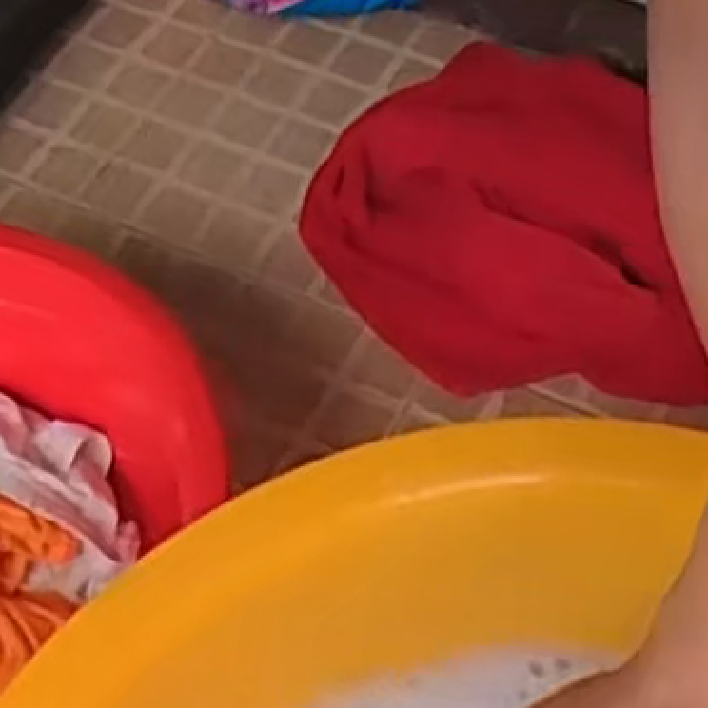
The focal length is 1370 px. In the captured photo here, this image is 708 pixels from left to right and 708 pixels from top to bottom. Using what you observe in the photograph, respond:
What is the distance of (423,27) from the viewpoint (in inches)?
42.42

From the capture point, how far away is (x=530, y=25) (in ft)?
3.551

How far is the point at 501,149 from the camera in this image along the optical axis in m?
0.890

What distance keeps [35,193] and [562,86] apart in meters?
0.393

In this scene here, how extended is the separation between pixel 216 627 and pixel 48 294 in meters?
0.397

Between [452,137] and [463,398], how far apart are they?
0.569 feet

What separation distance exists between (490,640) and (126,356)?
1.222 feet

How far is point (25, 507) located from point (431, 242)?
30.9 centimetres

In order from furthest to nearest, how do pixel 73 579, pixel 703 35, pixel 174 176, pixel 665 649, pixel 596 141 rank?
pixel 174 176, pixel 596 141, pixel 73 579, pixel 703 35, pixel 665 649

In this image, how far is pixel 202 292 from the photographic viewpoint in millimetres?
940

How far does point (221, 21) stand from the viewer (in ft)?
3.523

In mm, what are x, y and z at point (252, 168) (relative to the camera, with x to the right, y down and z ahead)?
(-76, -138, 1008)

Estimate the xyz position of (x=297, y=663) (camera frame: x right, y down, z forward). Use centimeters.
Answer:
(-1.8, 9.9, 45.7)

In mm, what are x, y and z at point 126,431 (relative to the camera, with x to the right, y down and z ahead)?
(-135, 45, 825)

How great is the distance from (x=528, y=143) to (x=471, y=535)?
1.592 feet

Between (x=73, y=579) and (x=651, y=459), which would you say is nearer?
(x=651, y=459)

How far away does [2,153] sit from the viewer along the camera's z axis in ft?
3.357

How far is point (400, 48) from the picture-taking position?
1.081m

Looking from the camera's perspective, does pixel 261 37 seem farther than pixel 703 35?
Yes

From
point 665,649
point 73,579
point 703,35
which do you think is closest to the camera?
point 665,649

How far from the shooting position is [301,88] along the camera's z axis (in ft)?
3.459

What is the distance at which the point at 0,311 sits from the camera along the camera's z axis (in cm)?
80.6

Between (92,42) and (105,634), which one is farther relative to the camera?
(92,42)
